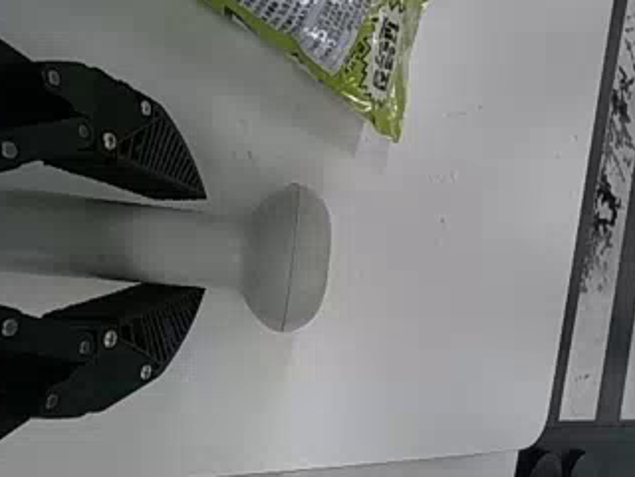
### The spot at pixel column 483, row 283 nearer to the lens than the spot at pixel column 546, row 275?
Yes

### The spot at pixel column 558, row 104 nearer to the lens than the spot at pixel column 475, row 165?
No

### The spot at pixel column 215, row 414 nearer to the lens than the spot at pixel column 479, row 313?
Yes

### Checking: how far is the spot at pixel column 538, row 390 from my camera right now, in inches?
16.5 in

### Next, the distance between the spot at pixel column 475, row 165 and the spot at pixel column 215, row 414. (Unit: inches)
10.4 in

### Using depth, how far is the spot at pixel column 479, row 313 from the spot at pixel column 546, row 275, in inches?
4.3 in

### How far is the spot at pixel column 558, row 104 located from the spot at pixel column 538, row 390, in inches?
11.3 in

